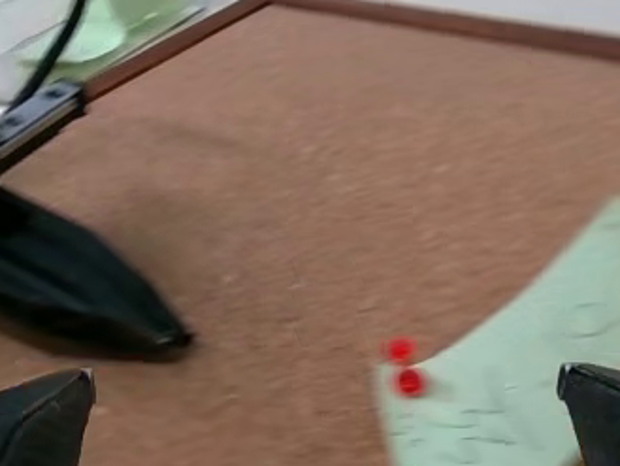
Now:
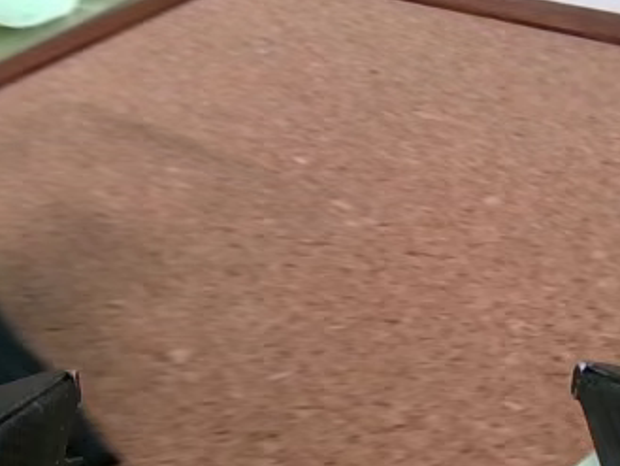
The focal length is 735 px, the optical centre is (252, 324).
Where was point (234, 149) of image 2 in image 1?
[257, 145]
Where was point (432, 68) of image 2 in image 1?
[403, 76]
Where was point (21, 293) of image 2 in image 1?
[115, 249]
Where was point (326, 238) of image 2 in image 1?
[325, 200]
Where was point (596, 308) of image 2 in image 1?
[506, 233]
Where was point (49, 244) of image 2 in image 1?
[131, 217]
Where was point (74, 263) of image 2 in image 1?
[150, 228]
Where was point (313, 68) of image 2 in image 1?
[314, 81]
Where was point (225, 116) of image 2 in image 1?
[249, 121]
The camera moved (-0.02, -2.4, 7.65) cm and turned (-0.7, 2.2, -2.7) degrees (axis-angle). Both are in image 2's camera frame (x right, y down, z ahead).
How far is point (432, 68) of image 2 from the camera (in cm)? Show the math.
Same point in image 1: (403, 76)
Lens distortion: small
Without the rotation = (403, 76) rotated by (0.7, -2.2, 2.7) degrees = (386, 75)
Parallax in x = 386 − 432 = -46 px
Pixels from centre = 386 − 252 = 134 px
Depth = (focal length × move right − pixels from centre × move ahead) / parallax = (735 × (-0.02) − 134 × 7.65) / (-46) = (-14.7 − 1025.1) / (-46) = -1039.8 / (-46) = 22.6 cm
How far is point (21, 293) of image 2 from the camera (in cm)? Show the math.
Same point in image 1: (115, 249)
Lens distortion: small
Without the rotation = (115, 249) rotated by (0.7, -2.2, 2.7) degrees = (89, 232)
Parallax in x = 89 − 21 = 68 px
Pixels from centre = 89 − 252 = -163 px
Depth = (focal length × move right − pixels from centre × move ahead) / parallax = (735 × (-0.02) − (-163) × 7.65) / 68 = (-14.7 − (-1246.95)) / 68 = 1232.25 / 68 = 18.1 cm
